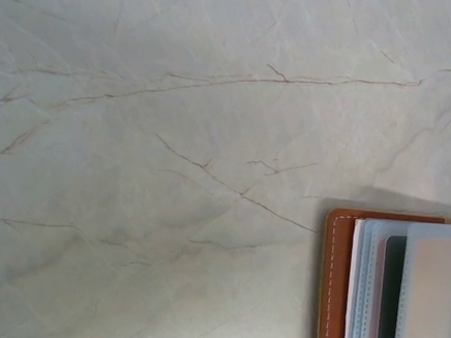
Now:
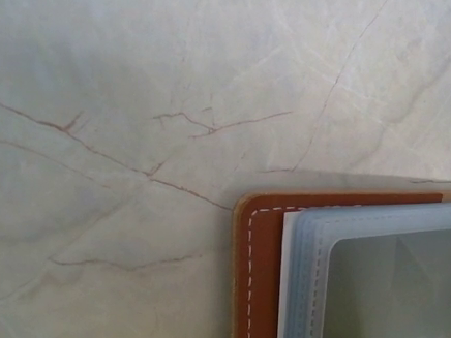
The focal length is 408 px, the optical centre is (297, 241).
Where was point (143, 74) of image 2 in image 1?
[243, 140]
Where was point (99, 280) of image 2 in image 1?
[210, 254]
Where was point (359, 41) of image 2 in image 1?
[359, 124]
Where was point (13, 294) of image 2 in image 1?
[167, 256]
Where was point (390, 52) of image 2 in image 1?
[378, 130]
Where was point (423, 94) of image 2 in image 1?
[399, 155]
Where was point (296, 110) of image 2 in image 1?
[323, 162]
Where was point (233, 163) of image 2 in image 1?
[287, 191]
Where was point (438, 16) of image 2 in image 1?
[406, 109]
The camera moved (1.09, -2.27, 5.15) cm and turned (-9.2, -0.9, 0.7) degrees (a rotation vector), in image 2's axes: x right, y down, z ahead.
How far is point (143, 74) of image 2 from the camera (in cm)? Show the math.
Match in image 1: (243, 140)
Lens distortion: small
Without the rotation = (243, 140) rotated by (9.2, 0.9, -0.7) degrees = (245, 68)
Shift in x = 245 - 143 = 102 px
Pixels from centre = 245 - 297 = -52 px
Depth = (focal length · move right - pixels from centre · move ahead) / shift = (408 · 1.09 - (-52) · 5.15) / 102 = (444.72 - (-267.8)) / 102 = 712.52 / 102 = 7.0 cm
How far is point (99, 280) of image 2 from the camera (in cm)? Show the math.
Match in image 1: (210, 254)
Lens distortion: small
Without the rotation = (210, 254) rotated by (9.2, 0.9, -0.7) degrees = (216, 189)
Shift in x = 216 - 99 = 117 px
Pixels from centre = 216 - 297 = -81 px
Depth = (focal length · move right - pixels from centre · move ahead) / shift = (408 · 1.09 - (-81) · 5.15) / 117 = (444.72 - (-417.15)) / 117 = 861.87 / 117 = 7.4 cm
